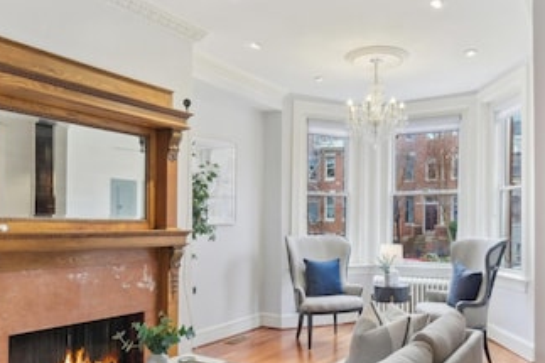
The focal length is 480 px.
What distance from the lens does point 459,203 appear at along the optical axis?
5.61 m

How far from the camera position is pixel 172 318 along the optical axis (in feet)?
12.0

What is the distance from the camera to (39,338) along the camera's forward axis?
3.11 metres

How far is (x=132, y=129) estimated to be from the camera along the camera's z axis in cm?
370

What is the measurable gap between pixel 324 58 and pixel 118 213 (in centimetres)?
239

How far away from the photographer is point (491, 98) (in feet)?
17.2

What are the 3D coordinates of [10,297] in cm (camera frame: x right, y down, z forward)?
(-143, 67, 288)

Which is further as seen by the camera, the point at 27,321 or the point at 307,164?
the point at 307,164

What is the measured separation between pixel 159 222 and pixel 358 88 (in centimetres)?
299

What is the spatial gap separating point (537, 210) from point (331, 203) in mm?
3516

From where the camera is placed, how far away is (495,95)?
515 cm

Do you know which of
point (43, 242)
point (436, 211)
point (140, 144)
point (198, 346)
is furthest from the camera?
point (436, 211)

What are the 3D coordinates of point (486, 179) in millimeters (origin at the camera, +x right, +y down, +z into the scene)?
(2482, -15, 5326)

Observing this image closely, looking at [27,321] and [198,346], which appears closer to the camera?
[27,321]

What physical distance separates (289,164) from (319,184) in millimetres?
557

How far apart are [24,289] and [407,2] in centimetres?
309

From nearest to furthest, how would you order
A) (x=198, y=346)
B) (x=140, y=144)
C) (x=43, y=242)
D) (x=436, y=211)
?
(x=43, y=242) < (x=140, y=144) < (x=198, y=346) < (x=436, y=211)

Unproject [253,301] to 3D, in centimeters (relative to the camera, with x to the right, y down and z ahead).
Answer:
(-20, 147, 587)

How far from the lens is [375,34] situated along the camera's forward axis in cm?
408

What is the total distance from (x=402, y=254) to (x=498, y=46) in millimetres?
2762

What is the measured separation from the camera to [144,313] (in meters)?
3.63

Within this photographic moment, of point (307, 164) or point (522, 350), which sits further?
point (307, 164)

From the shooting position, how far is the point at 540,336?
281 centimetres
